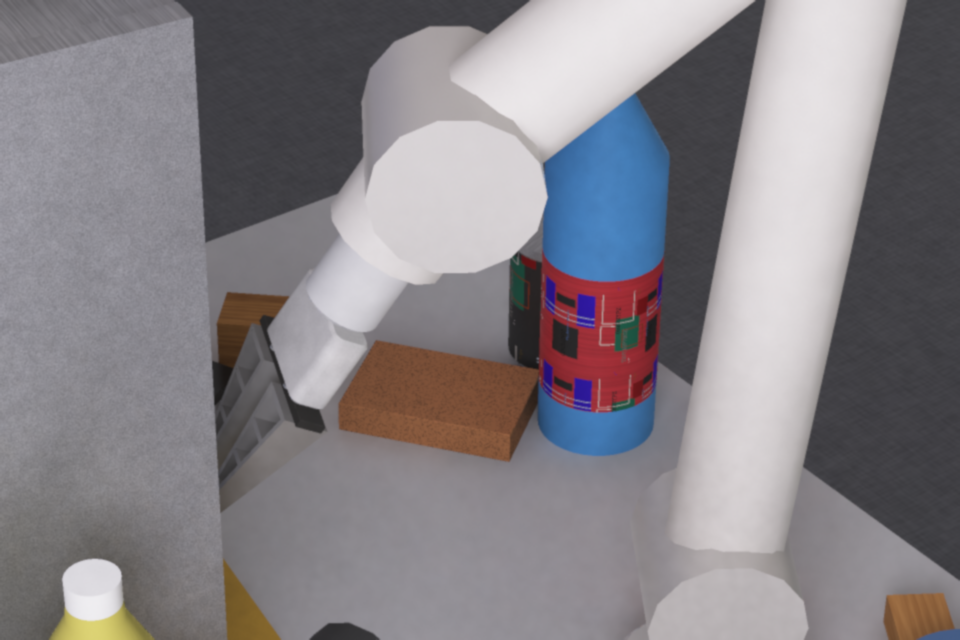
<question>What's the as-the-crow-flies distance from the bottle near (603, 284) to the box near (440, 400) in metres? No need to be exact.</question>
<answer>0.2</answer>
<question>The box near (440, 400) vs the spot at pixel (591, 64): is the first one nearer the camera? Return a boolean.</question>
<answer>false</answer>
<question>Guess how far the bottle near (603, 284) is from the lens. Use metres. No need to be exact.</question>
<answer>1.9</answer>
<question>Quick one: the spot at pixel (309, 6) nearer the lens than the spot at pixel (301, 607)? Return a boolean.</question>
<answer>false</answer>
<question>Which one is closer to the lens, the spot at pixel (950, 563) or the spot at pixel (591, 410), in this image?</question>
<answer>spot at pixel (591, 410)</answer>
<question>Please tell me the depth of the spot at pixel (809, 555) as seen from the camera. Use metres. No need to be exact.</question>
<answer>1.9</answer>
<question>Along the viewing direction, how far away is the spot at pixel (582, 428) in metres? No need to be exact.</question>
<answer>2.0</answer>
